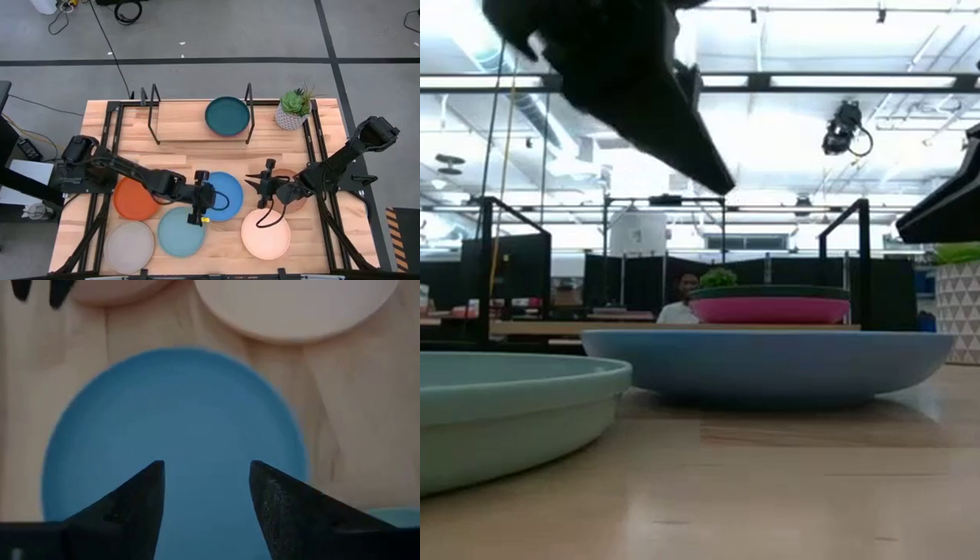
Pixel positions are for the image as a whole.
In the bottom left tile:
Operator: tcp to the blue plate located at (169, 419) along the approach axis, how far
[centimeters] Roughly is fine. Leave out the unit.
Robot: 12
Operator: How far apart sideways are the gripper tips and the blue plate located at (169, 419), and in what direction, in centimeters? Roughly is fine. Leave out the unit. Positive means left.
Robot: 3
